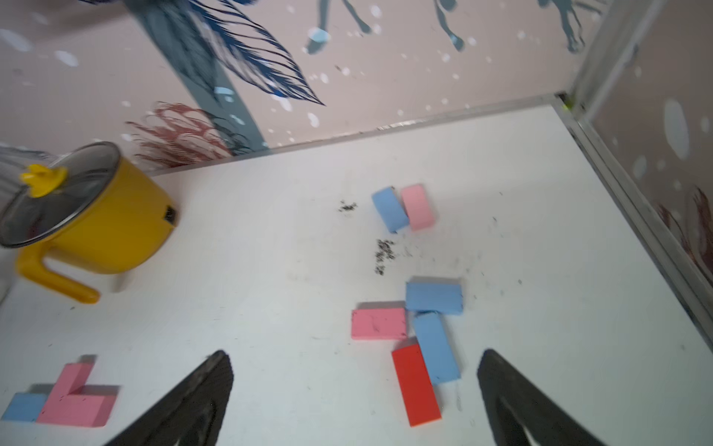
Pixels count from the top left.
**Question:** To aim straight at the light blue block at pixel <442, 366>, how far up or down in the gripper frame should the gripper travel?
A: up by 14 cm B: down by 14 cm
**Answer:** B

**Question:** To aim straight at the crosswise pink block at pixel <70, 407>, how far up or down in the gripper frame should the gripper travel?
A: up by 23 cm B: down by 23 cm
**Answer:** B

**Question:** How far should the end effector advance along its axis to be level with the yellow pot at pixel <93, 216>?
A: 35 cm B: 23 cm
**Answer:** B

